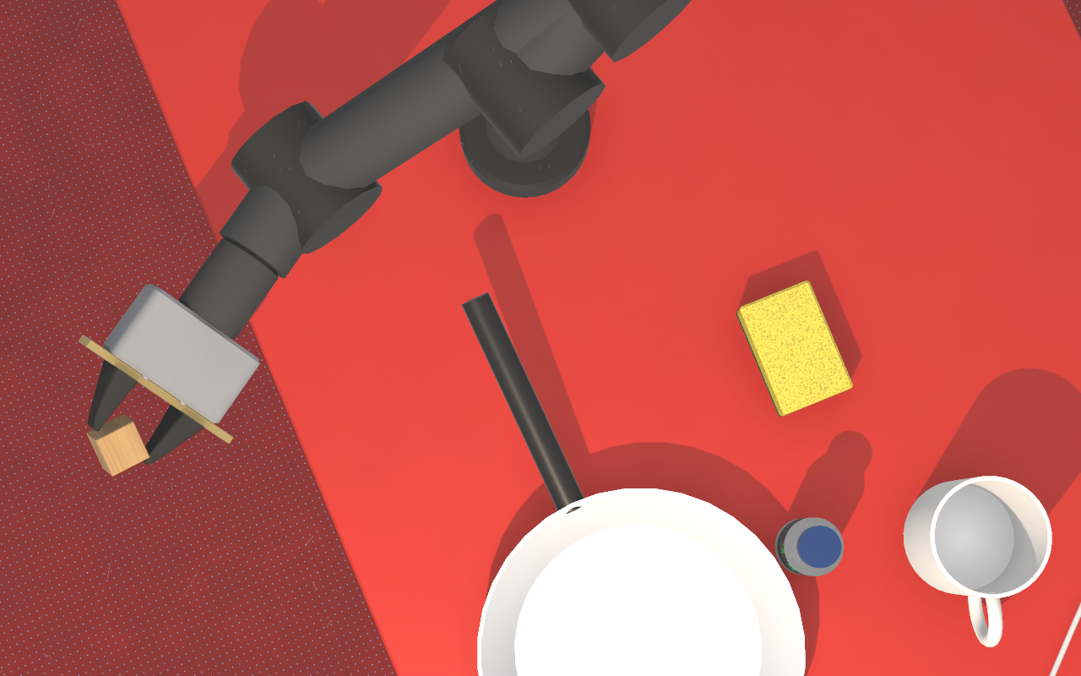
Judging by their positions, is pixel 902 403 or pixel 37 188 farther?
pixel 37 188

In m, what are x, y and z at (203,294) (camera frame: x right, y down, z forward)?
(-0.241, -0.031, 1.355)

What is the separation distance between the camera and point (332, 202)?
1355 mm

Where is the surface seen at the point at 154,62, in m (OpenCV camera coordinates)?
(-0.301, -0.214, 1.475)

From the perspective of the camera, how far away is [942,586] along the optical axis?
4.539 feet

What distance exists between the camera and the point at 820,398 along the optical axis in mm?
1418

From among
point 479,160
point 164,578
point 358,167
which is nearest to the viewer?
point 358,167

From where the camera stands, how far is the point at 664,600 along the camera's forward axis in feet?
4.68

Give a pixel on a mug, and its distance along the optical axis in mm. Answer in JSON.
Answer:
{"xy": [979, 543], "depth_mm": 1432}

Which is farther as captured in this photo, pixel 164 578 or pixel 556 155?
pixel 164 578

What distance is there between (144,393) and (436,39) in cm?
80.4

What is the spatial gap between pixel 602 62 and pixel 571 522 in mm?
358

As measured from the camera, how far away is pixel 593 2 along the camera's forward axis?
1195 mm

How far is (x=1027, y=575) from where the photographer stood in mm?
1351

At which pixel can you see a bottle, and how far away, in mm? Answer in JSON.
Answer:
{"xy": [809, 547], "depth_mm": 1347}

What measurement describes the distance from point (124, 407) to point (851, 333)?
3.218 feet

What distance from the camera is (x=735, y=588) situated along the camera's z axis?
142.8 cm

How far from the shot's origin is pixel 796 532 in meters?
1.37

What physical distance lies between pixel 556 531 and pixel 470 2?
0.42 metres
